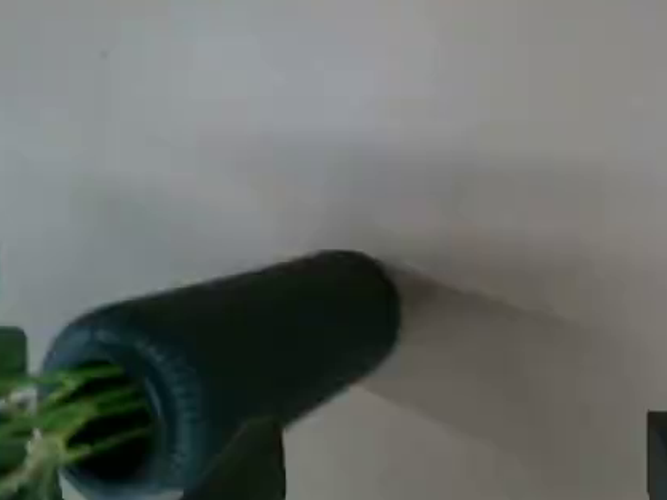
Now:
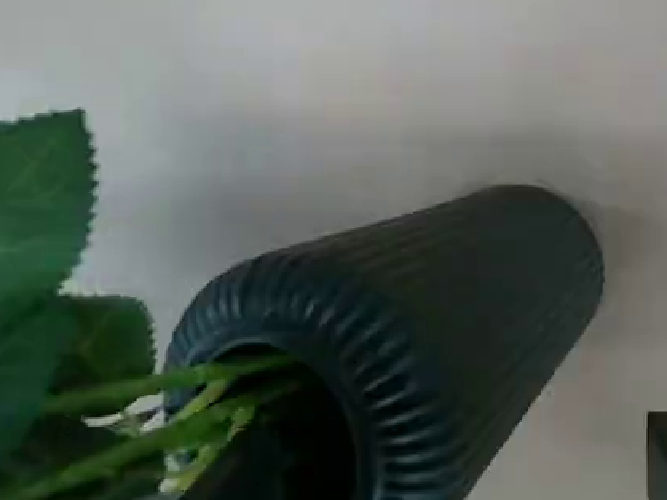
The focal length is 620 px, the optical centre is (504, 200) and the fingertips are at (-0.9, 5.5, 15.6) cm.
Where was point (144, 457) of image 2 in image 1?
[16, 432]
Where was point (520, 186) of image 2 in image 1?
[344, 252]
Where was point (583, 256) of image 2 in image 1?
[377, 320]
